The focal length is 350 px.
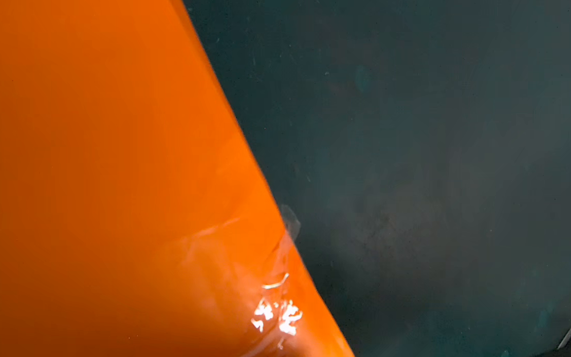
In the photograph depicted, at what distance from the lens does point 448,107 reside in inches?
9.20

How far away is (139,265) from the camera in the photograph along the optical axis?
75mm

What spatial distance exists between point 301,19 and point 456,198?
6.16 inches

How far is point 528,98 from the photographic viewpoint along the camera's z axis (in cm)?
29.3

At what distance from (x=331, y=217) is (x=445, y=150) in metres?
0.106

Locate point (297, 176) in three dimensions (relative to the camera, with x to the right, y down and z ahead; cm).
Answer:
(0.7, 0.0, 17.2)

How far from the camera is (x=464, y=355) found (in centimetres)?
25.0

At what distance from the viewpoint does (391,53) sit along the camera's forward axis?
20.5cm

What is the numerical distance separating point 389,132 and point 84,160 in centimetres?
17.0

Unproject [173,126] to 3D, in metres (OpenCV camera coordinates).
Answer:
(-0.023, -0.010, 0.076)

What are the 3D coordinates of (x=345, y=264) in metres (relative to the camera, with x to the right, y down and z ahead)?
(0.034, 0.046, 0.188)

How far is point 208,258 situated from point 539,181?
341mm

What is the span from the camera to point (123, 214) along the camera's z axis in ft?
0.235

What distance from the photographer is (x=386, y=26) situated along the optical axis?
20.2 centimetres

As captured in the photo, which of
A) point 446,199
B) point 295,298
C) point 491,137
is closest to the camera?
point 295,298

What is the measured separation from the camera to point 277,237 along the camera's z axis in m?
0.095

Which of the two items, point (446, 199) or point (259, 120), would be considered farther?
point (446, 199)

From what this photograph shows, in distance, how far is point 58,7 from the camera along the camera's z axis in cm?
6.8

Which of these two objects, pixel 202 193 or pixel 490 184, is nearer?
pixel 202 193

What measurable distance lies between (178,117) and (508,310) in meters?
0.325

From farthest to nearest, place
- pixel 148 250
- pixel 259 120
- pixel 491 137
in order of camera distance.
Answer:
pixel 491 137, pixel 259 120, pixel 148 250
